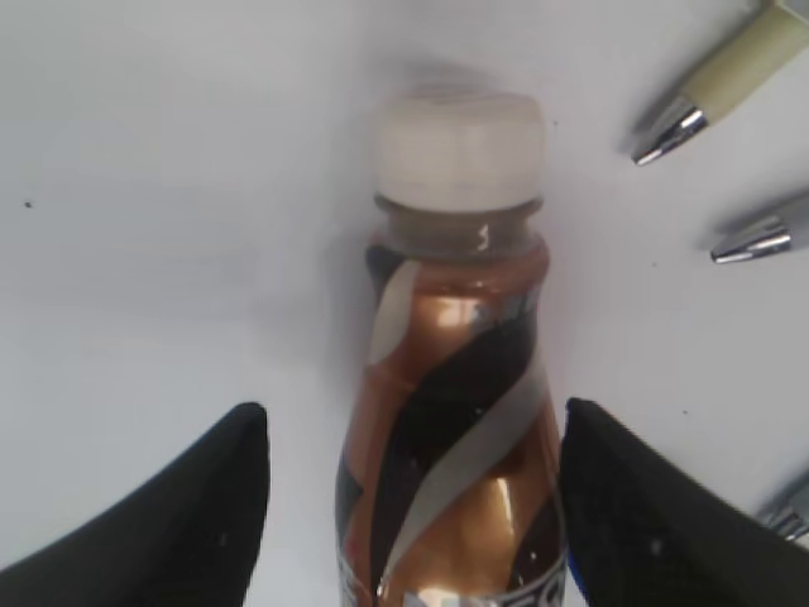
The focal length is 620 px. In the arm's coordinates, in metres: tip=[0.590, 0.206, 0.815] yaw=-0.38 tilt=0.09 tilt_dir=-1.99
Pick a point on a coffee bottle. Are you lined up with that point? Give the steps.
Coffee bottle: pixel (449, 417)
Where the gripper would land: (417, 432)
Offset right in the image ~ 0.007 m
Offset up in the image ~ 0.004 m
Image right, in the arm's axes = (cos(yaw), sin(yaw)) = (cos(-0.38), sin(-0.38)) = (0.929, -0.371)
Image up, in the arm's axes = (-sin(yaw), cos(yaw)) = (0.371, 0.929)
Move = offset right * image right + offset up * image up = 0.007 * (0.929, -0.371) + 0.004 * (0.371, 0.929) = (0.008, 0.001) m
New position = tip + move = (0.590, 0.206) + (0.008, 0.001) = (0.598, 0.207) m
Distance to move = sqrt(0.008**2 + 0.001**2) = 0.008 m
Lined up (within 0.02 m)? 0.008 < 0.02, so yes
